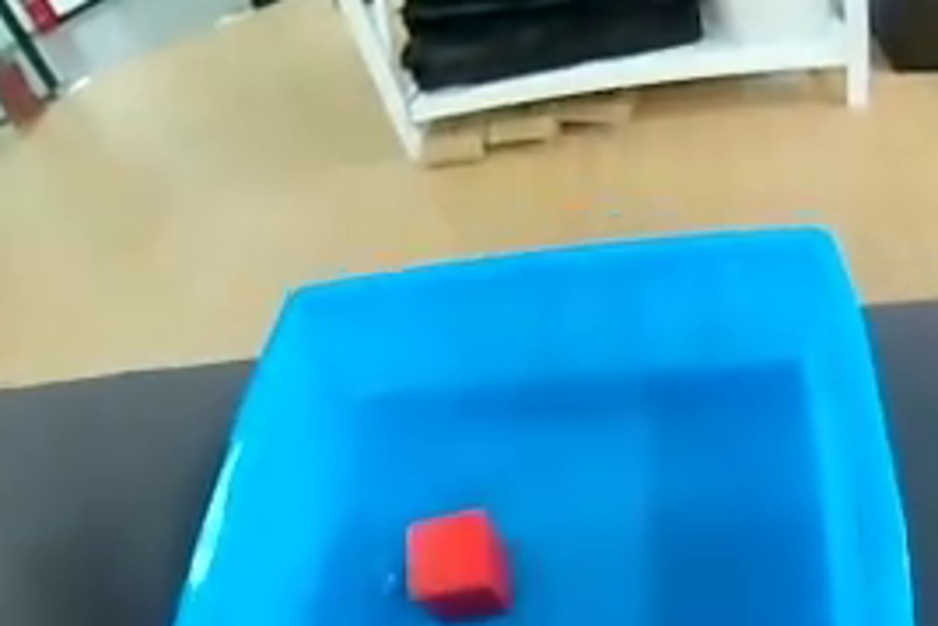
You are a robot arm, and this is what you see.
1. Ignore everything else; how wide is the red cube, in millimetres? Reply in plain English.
Roughly 35 millimetres.
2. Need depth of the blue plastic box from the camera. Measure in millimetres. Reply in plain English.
Looks like 310 millimetres.
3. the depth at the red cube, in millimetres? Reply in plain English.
Its depth is about 258 millimetres.
